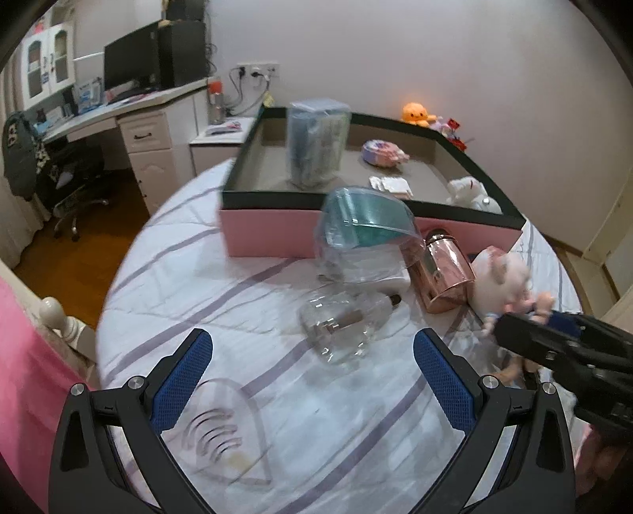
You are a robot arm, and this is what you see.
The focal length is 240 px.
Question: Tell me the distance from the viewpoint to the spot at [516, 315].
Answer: ~9.1 cm

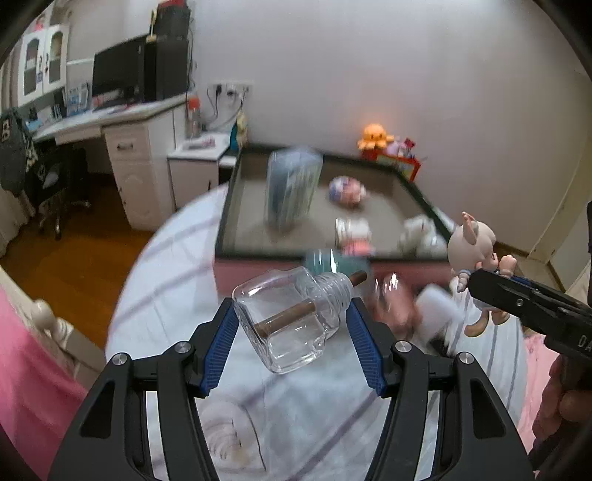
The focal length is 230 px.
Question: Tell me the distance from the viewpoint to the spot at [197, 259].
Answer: ~22.9 cm

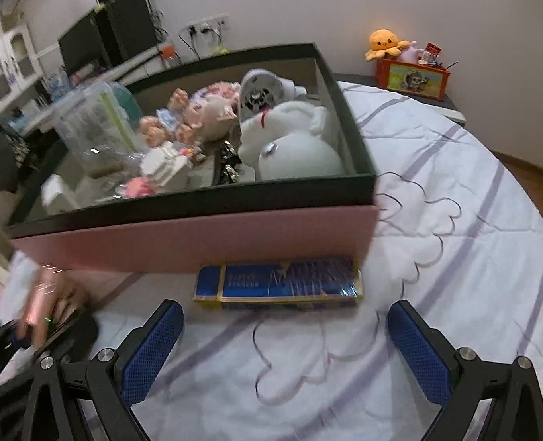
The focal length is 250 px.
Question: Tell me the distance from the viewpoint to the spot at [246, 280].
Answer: ~11.0 cm

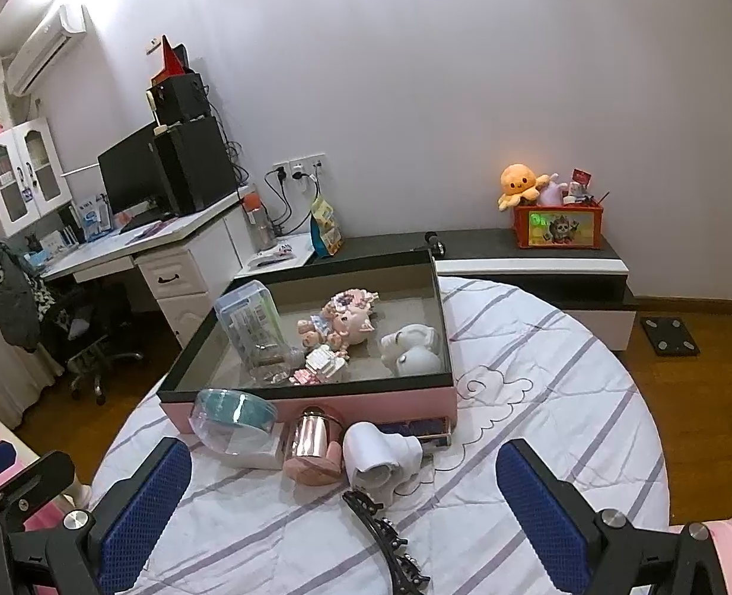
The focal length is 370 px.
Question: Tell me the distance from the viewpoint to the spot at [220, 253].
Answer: ~134.2 cm

